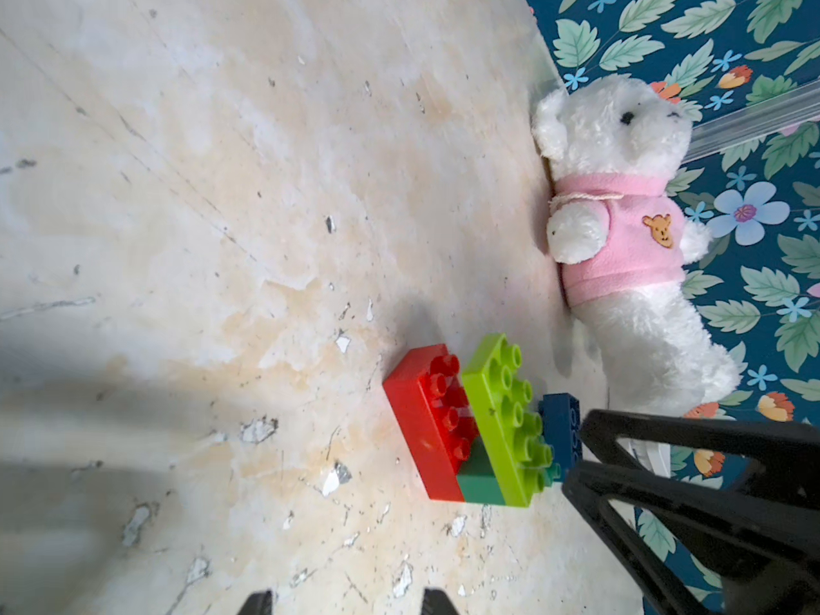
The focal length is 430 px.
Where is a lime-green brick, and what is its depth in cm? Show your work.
Location: (500, 394)
Endpoints: (483, 339), (532, 496)
Apparent span = sqrt((532 - 483)**2 + (496 - 339)**2) = 164 px
Physical span ~ 6.3 cm
Depth = focal length * physical span / apparent span = 430 * 6.3 / 164 = 16.5 cm
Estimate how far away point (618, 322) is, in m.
0.389
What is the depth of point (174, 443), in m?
0.120
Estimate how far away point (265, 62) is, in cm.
16.3
